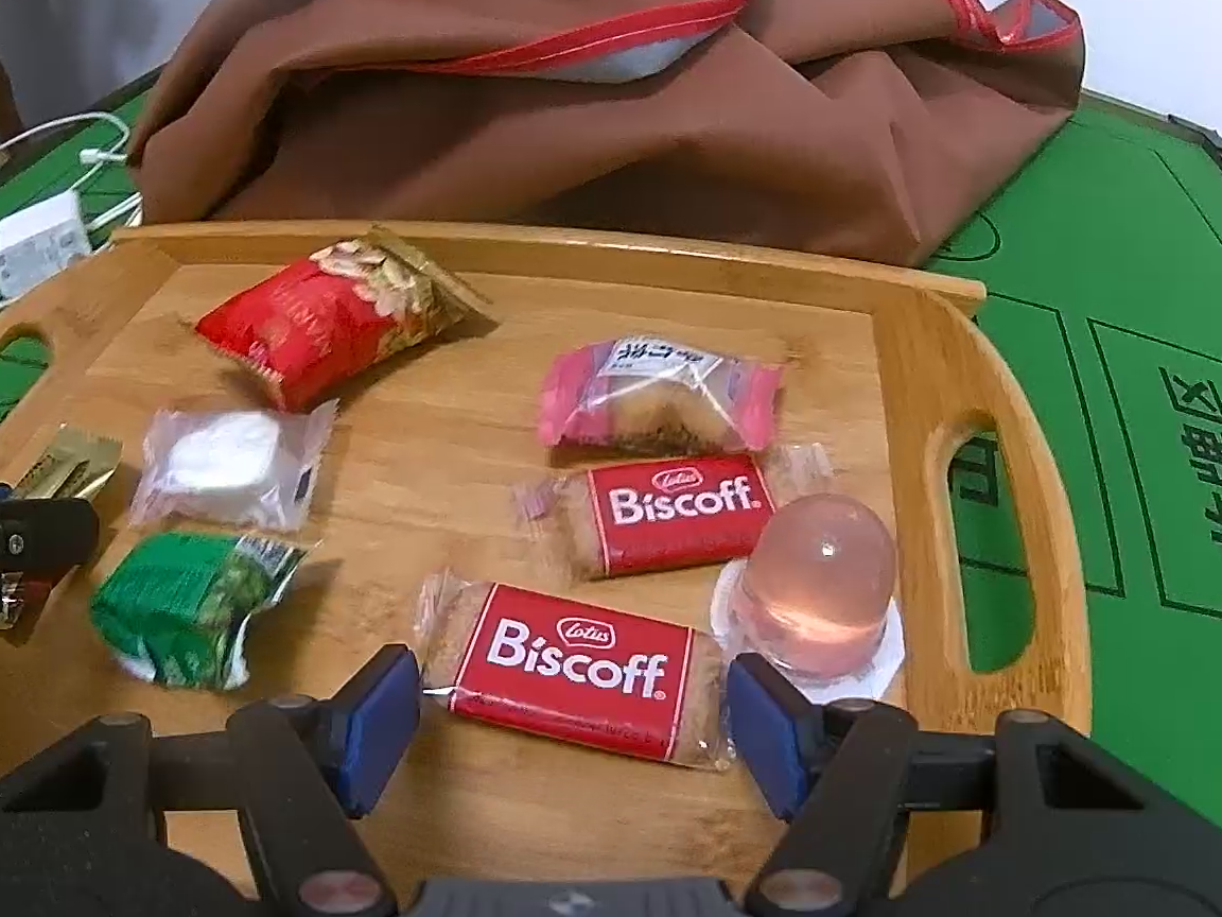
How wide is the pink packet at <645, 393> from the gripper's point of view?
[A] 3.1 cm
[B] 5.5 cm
A
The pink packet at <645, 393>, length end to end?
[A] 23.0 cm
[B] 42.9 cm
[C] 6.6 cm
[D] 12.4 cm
C
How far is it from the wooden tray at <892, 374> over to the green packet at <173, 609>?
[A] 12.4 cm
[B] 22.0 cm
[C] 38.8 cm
B
